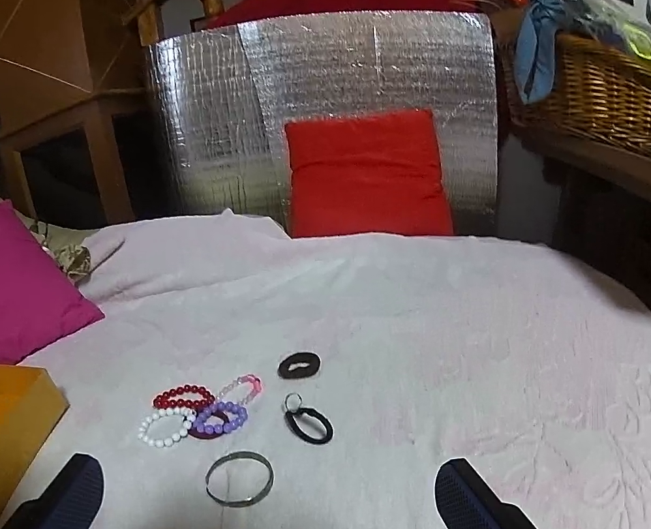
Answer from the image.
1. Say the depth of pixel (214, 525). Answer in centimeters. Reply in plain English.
In camera coordinates, pixel (214, 525) has a depth of 26 centimeters.
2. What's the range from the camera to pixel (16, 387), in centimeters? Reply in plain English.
Measured from the camera, pixel (16, 387) is 40 centimeters away.
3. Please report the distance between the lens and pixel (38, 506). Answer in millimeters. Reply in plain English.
The estimated depth of pixel (38, 506) from the camera is 60 millimeters.
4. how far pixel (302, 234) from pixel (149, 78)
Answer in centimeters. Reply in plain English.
As the crow flies, pixel (302, 234) to pixel (149, 78) is 70 centimeters.
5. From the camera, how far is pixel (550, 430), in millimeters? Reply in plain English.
Looking through the camera, pixel (550, 430) is about 333 millimeters away.
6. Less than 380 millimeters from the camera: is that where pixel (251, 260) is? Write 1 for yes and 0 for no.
0
